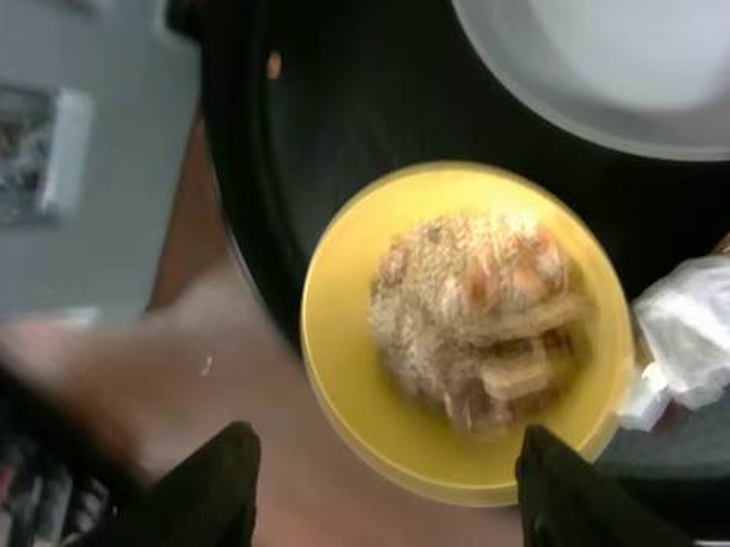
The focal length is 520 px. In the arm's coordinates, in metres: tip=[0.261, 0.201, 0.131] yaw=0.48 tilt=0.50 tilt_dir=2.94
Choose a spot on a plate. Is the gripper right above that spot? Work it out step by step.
Plate: at (675, 57)
Going straight down, the gripper lands at: (502, 317)
Error right in the picture ≈ 0.057 m
Error up in the picture ≈ 0.098 m
Picture right, in the arm's axes = (cos(yaw), sin(yaw)) = (cos(0.48), sin(0.48)) = (0.887, 0.462)
Picture up, in the arm's axes = (-sin(yaw), cos(yaw)) = (-0.462, 0.887)
Move = error right * picture right + error up * picture up = 0.057 * (0.887, 0.462) + 0.098 * (-0.462, 0.887) = (0.005, 0.113) m
New position = tip + move = (0.261, 0.201) + (0.005, 0.113) = (0.266, 0.314) m
Distance to move = sqrt(0.005^2 + 0.113^2) = 0.113 m
Lined up (within 0.02 m)? 0.113 >= 0.02, so no
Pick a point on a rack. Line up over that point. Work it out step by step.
Rack: at (26, 136)
Going straight down, the gripper lands at: (502, 317)
Error right in the picture ≈ -0.192 m
Error up in the picture ≈ 0.072 m
Picture right, in the arm's axes = (cos(yaw), sin(yaw)) = (cos(0.48), sin(0.48)) = (0.887, 0.462)
Picture up, in the arm's axes = (-sin(yaw), cos(yaw)) = (-0.462, 0.887)
Move = error right * picture right + error up * picture up = -0.192 * (0.887, 0.462) + 0.072 * (-0.462, 0.887) = (-0.204, -0.025) m
New position = tip + move = (0.261, 0.201) + (-0.204, -0.025) = (0.057, 0.176) m
Distance to move = sqrt((-0.204)^2 + (-0.025)^2) = 0.206 m
Lined up before the move (within 0.02 m)? 0.206 >= 0.02, so no
